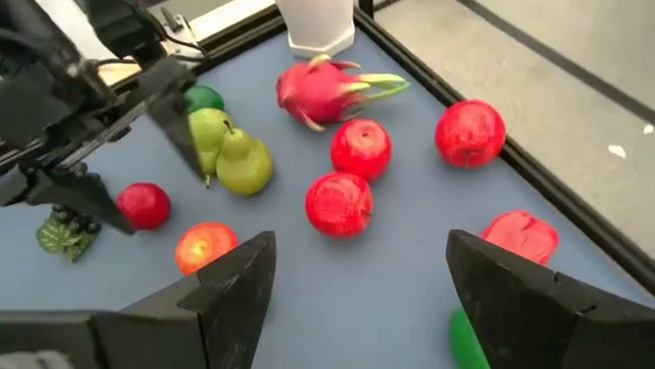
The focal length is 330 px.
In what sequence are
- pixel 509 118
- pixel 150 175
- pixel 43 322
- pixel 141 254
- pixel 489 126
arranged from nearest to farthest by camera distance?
pixel 43 322, pixel 489 126, pixel 141 254, pixel 150 175, pixel 509 118

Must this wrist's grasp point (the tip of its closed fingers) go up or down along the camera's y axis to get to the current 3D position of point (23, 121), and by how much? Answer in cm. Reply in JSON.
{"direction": "up", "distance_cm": 6.0}

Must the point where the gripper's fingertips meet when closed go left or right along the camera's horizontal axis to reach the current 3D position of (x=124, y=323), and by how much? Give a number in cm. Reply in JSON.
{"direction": "left", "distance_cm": 3.6}

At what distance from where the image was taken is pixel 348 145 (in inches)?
15.94

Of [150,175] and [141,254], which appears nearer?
[141,254]

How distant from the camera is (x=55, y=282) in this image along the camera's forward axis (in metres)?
0.458

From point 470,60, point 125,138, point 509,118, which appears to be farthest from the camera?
point 470,60

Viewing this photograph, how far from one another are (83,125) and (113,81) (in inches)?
18.78

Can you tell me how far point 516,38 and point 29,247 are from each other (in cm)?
205.6

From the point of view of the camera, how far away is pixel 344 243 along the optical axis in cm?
41.5

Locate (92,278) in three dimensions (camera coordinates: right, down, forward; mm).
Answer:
(-326, 126, 452)

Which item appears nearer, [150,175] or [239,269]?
[239,269]

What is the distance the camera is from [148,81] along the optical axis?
26.2 centimetres

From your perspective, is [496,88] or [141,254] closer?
[141,254]

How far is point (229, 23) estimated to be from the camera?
2.250ft

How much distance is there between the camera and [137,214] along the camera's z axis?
0.437 meters

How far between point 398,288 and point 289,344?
0.138 m

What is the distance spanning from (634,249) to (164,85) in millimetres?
478

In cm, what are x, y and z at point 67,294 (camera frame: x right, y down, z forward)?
(-35.7, 14.7, 44.6)

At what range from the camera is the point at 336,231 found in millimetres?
373

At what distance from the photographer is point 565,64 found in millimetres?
1565

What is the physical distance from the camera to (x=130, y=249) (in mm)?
464

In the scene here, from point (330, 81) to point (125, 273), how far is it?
383mm

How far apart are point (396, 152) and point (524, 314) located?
0.410m

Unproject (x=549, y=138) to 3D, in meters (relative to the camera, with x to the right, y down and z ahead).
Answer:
(0.927, -0.202, 1.382)

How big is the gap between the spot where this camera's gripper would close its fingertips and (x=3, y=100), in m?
0.242

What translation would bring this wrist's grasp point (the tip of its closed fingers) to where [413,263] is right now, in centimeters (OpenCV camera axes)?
(8.9, 7.2, 27.8)
